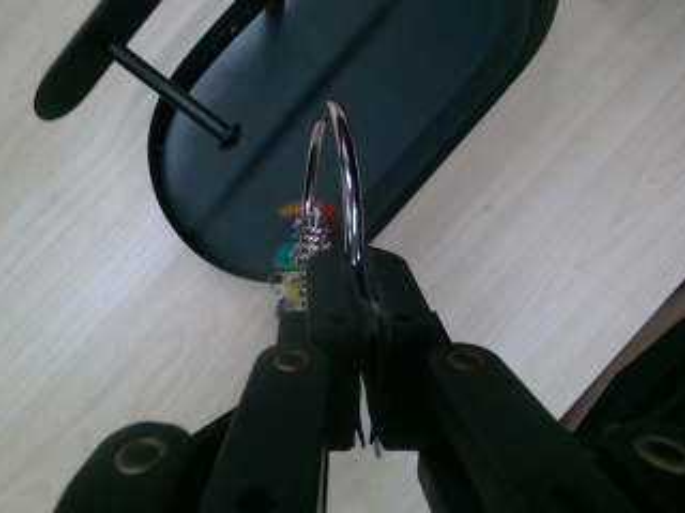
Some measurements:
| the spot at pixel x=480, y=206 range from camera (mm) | 327 |
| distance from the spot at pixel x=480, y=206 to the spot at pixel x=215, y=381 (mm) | 216 |
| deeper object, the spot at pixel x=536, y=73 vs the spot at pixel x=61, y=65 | spot at pixel x=536, y=73 |
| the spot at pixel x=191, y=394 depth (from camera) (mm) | 304 |
